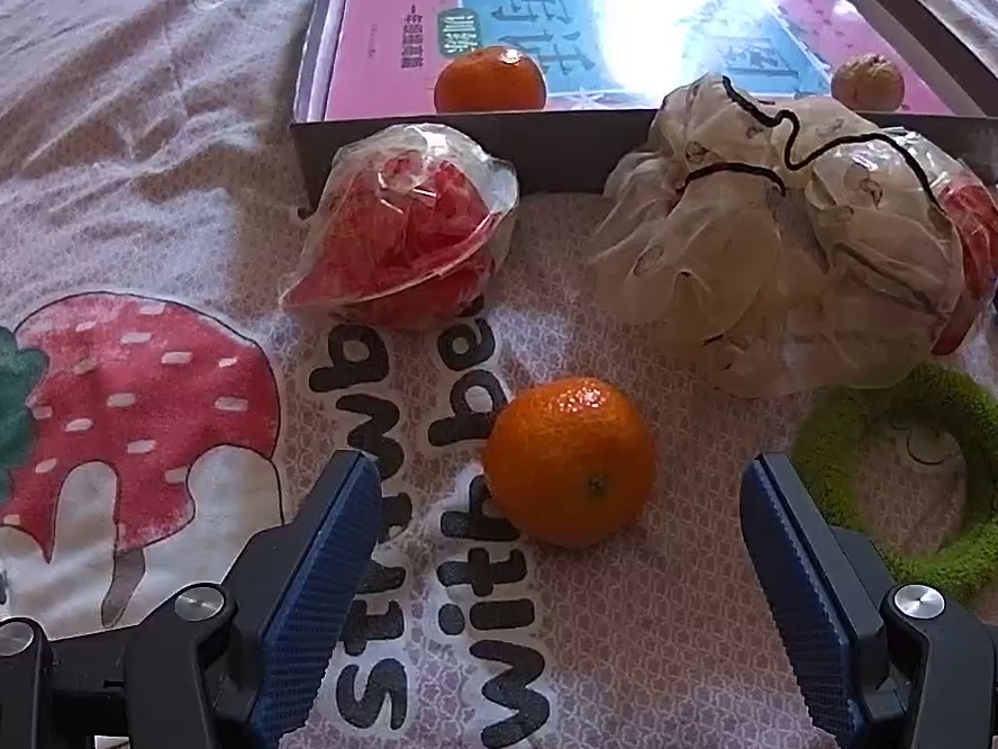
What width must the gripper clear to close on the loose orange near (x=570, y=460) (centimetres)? Approx. 4.0 centimetres
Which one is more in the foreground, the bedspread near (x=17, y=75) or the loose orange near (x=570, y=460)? The loose orange
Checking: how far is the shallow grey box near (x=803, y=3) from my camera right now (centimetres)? Approx. 36.1 centimetres
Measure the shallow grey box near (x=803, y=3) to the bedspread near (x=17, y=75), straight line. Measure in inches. Approx. 17.0 inches
